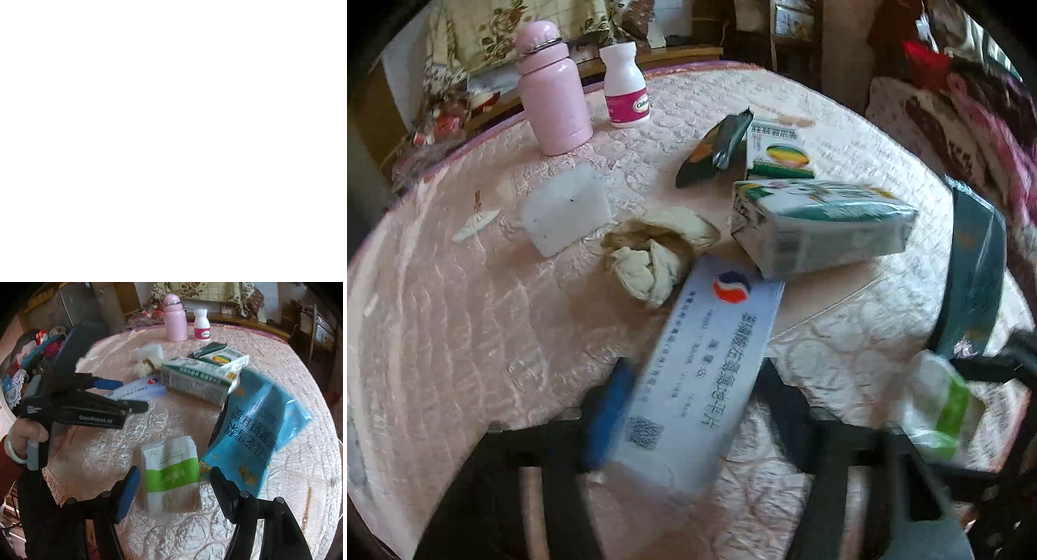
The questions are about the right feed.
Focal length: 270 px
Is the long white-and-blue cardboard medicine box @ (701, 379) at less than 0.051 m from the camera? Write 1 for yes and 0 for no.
0
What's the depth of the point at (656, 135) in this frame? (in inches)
9.5 in
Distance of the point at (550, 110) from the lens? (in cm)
19.1 cm
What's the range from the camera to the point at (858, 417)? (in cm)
10.5 cm
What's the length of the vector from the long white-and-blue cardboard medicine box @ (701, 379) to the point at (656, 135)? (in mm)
250 mm
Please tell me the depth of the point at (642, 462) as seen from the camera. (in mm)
86 mm
